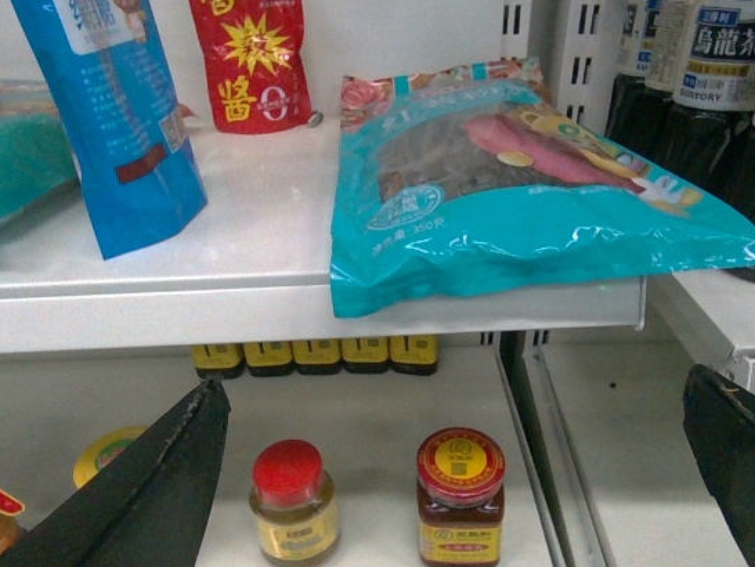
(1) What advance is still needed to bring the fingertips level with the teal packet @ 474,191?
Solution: 19.2cm
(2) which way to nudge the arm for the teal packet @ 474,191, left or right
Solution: right
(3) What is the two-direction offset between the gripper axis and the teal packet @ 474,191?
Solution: right 3.0cm and down 3.6cm
